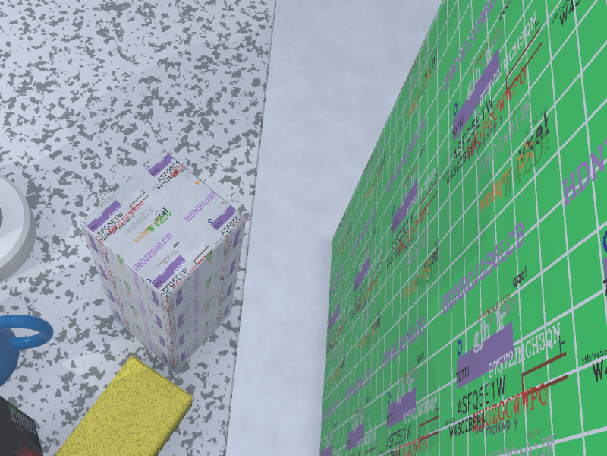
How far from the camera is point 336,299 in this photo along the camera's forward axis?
1457 mm

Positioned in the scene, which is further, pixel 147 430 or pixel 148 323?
pixel 147 430

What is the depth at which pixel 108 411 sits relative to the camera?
0.559 metres

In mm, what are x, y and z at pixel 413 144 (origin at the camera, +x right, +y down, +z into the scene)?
(149, -114, 964)

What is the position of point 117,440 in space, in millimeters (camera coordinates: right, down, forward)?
(-144, 165, 551)

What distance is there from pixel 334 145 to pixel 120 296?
4.084ft

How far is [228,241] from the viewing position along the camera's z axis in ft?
1.468

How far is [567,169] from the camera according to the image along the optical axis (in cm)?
50.0

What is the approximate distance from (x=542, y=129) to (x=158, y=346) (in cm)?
34.6

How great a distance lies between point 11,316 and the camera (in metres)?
0.520

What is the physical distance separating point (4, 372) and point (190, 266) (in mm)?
245

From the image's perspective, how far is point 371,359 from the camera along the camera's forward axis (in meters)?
1.058

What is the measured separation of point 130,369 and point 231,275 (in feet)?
0.415

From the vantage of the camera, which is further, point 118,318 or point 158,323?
point 118,318

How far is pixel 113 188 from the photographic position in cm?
66.9

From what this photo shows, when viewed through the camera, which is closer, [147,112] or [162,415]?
[162,415]

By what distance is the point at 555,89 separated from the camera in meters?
0.537

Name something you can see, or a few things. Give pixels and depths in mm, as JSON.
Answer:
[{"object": "box", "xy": [167, 257], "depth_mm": 428}]
